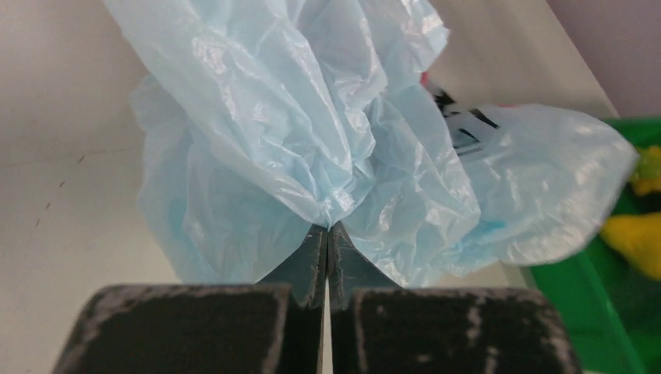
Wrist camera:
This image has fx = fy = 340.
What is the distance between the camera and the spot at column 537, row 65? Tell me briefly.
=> It's about 0.514 m away.
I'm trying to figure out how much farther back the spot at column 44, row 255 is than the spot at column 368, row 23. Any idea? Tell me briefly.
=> About 0.048 m further away.
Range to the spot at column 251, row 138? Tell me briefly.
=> Estimated at 0.127 m.
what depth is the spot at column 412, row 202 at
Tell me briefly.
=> Estimated at 0.142 m.
